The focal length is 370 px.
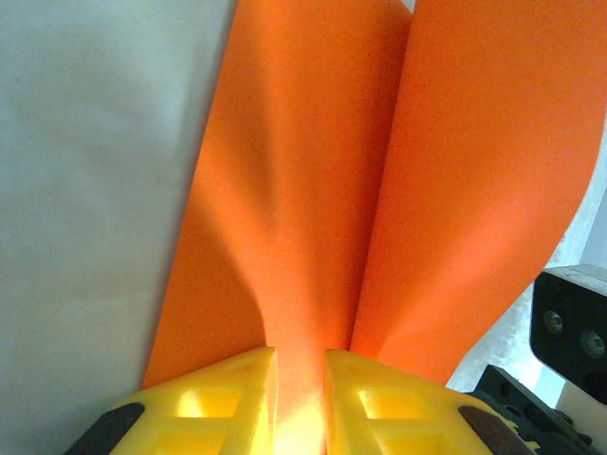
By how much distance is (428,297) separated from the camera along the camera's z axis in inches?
3.98

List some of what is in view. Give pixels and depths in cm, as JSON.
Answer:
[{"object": "paper", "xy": [313, 190], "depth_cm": 8.5}]

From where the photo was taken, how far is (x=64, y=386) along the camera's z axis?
0.06 metres

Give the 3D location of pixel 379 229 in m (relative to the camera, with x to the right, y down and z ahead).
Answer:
(0.023, 0.000, 0.102)

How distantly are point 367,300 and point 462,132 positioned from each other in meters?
0.05

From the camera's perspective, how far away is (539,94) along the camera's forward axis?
0.284 feet

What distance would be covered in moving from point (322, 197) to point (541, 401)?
5.97 inches

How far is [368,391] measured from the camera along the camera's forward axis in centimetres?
7.0

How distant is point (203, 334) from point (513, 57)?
9.2 centimetres

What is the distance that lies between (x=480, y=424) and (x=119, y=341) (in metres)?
0.06

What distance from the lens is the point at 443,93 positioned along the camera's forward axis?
8.9cm

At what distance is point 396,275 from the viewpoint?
0.331ft

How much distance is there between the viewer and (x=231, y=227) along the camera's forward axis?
0.07m

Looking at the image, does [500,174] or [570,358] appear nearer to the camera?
[500,174]

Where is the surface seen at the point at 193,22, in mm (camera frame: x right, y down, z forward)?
(-17, -34, 59)

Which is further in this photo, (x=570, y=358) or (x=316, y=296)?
(x=570, y=358)

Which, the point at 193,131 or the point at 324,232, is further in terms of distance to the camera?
the point at 324,232

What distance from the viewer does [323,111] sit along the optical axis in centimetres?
8.0
